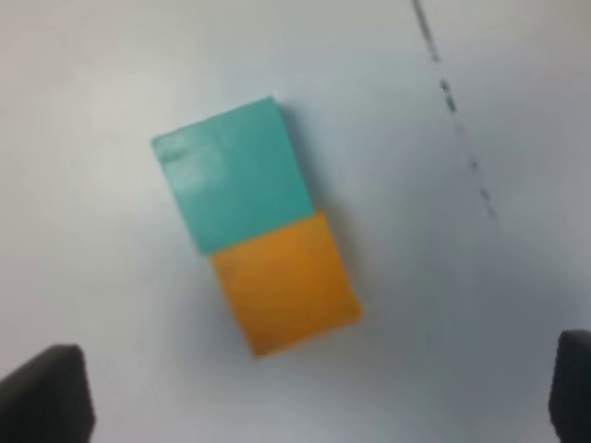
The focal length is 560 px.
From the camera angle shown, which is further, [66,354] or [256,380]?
[256,380]

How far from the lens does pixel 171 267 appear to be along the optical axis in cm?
22.2

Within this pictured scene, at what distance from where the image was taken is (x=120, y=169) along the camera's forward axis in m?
0.214

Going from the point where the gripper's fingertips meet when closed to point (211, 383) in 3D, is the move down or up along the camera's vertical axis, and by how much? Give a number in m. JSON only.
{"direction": "down", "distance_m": 0.035}

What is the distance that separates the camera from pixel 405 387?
22.5cm

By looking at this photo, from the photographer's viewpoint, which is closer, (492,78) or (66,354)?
(66,354)

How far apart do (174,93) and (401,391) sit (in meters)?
0.146

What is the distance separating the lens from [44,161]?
0.693 feet

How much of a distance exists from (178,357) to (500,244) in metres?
0.136

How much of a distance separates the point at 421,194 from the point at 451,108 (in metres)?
0.036

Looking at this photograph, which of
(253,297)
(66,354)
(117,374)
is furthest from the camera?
(117,374)

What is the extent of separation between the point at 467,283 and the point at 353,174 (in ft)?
0.207

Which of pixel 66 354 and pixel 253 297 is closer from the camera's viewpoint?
pixel 66 354

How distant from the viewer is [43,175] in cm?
21.2

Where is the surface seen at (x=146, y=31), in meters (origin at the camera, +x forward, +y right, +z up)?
(0.208, -0.055, 0.070)

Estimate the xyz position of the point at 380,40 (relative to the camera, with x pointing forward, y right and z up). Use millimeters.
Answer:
(217, 32, 70)

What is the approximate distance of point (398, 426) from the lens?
0.744ft

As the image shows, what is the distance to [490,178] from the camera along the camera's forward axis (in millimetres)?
224

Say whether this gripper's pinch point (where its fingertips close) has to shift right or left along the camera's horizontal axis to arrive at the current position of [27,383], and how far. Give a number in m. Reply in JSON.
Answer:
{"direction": "left", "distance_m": 0.049}

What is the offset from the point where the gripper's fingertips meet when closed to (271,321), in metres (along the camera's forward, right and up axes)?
(0.080, -0.012, -0.005)

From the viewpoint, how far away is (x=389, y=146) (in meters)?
0.222

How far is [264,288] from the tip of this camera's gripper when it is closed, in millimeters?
79

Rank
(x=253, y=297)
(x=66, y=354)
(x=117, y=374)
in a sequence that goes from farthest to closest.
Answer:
(x=117, y=374) > (x=253, y=297) > (x=66, y=354)

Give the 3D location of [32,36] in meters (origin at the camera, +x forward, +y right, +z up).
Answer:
(0.204, -0.095, 0.067)

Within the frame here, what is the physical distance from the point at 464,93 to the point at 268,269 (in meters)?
0.105

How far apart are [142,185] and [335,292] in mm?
84

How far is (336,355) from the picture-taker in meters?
0.221
